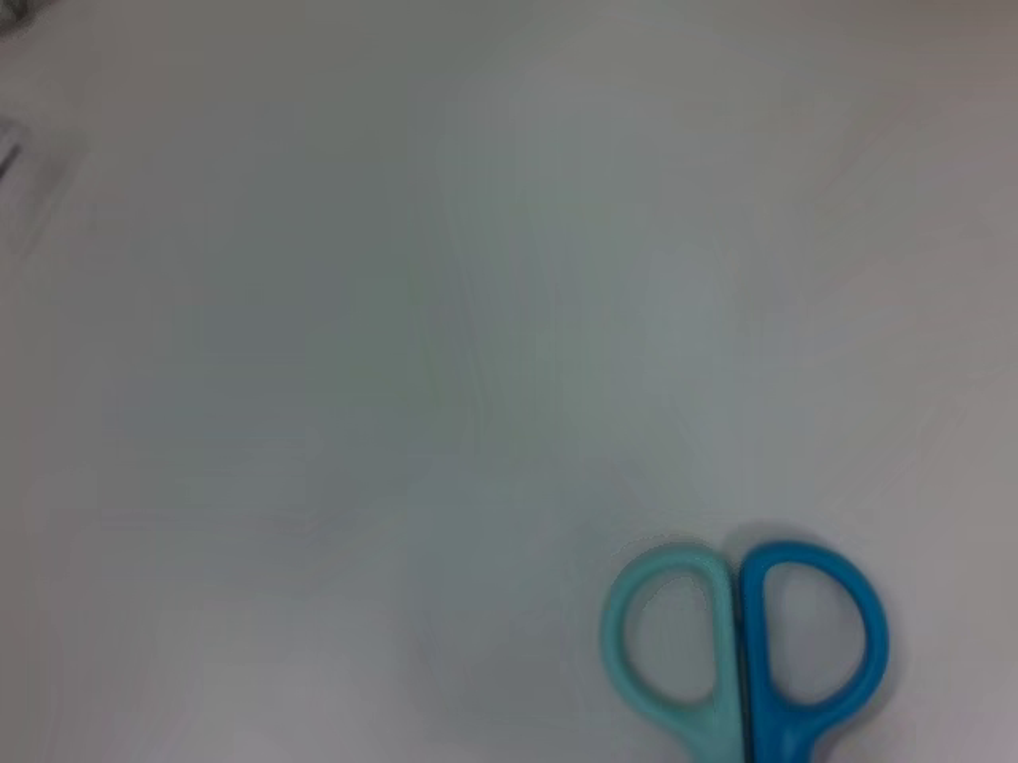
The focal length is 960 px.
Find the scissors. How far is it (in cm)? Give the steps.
Pixel: (748, 722)
Edges: (602, 652), (888, 652)
Size in pixels = 888 - 602 = 286 px
True size ≈ 5.3 cm
Distance from the camera = focal length * true size / size in pixels = 960 * 5.3 / 286 = 17.8 cm
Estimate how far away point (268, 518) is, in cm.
20.2
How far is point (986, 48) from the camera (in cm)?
19.4
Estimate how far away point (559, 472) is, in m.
0.195
